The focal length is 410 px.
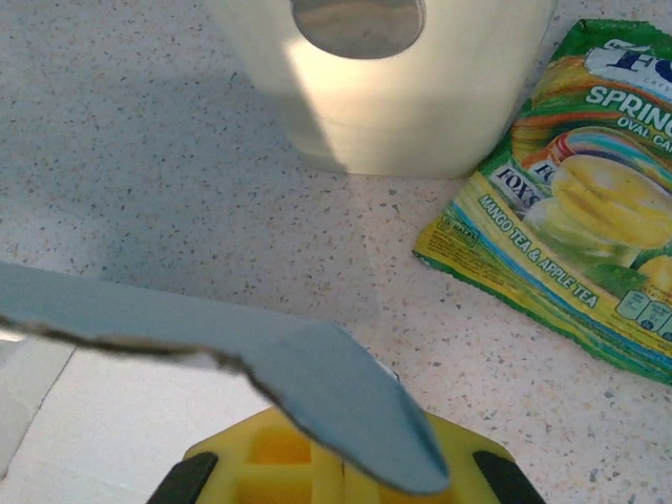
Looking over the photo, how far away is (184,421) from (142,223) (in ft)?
0.41

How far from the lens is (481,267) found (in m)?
0.20

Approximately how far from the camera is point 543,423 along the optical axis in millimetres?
189

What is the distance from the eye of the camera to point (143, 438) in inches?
8.79

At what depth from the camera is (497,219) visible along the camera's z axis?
0.19m

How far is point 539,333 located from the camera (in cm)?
19.9

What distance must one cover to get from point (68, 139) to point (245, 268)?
0.17 m

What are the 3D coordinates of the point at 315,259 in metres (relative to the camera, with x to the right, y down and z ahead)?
(-0.012, 0.002, 0.231)

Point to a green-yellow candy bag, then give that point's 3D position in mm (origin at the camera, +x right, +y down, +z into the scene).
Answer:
(567, 242), at (103, -6, 183)

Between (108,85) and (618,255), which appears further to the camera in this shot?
(108,85)

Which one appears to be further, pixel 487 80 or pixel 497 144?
pixel 497 144

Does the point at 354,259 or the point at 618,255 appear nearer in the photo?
the point at 618,255

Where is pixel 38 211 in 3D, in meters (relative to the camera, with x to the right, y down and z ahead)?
(-0.204, -0.030, 0.277)

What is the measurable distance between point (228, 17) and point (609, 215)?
171 mm

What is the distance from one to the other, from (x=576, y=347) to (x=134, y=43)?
34.9cm

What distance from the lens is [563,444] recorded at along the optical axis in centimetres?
18.5

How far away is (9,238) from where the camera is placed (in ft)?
0.90

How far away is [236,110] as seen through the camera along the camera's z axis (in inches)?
10.54
